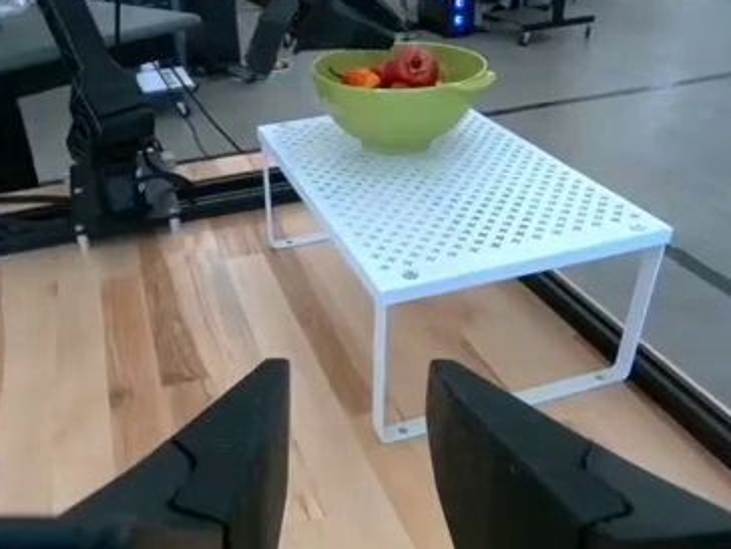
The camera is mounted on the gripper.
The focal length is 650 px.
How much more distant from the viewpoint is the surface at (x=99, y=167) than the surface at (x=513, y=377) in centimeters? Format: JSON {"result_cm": 15.6}
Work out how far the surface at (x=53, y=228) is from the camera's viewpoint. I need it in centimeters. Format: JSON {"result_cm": 71.6}
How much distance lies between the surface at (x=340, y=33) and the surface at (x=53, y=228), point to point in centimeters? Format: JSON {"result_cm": 42.0}
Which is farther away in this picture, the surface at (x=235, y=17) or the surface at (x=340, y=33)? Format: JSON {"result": "surface at (x=235, y=17)"}
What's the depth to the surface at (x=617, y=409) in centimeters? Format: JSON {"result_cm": 51.4}
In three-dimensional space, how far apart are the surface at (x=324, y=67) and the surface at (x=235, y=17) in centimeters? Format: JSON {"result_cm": 366.5}
